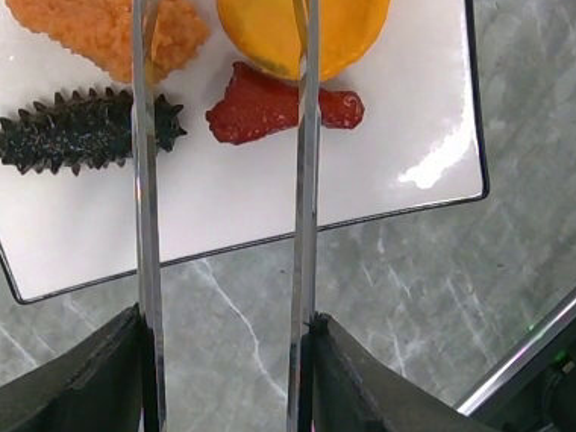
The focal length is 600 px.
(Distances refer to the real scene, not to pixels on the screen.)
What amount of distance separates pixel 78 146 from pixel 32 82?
0.112ft

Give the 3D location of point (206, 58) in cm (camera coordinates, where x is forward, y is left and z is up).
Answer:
(24.2, 3.3, 6.3)

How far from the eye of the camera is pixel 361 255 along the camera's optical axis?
0.30m

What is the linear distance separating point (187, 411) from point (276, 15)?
0.711 feet

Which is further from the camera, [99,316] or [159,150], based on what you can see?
[99,316]

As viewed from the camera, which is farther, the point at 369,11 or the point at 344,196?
the point at 344,196

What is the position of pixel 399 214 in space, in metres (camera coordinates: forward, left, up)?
(0.272, -0.050, 0.000)

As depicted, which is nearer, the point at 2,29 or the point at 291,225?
the point at 2,29

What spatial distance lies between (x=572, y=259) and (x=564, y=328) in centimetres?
4.2

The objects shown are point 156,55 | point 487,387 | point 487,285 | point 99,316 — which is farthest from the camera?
point 487,387

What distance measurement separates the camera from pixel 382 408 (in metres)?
0.09

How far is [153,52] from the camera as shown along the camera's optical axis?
205 millimetres

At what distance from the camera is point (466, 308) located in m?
0.33

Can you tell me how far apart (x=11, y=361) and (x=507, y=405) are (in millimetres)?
277

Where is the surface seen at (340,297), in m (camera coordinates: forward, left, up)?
(0.310, -0.027, -0.043)

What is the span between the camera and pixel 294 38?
0.731 ft

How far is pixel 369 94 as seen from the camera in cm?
25.5

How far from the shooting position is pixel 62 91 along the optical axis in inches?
9.32

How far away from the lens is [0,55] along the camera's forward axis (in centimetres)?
22.8

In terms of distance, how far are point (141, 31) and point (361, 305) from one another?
180 mm

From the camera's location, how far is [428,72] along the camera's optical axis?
0.25m

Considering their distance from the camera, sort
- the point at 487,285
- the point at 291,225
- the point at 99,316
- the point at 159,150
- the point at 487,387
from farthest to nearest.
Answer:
the point at 487,387, the point at 487,285, the point at 99,316, the point at 291,225, the point at 159,150

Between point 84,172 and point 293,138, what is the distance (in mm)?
90
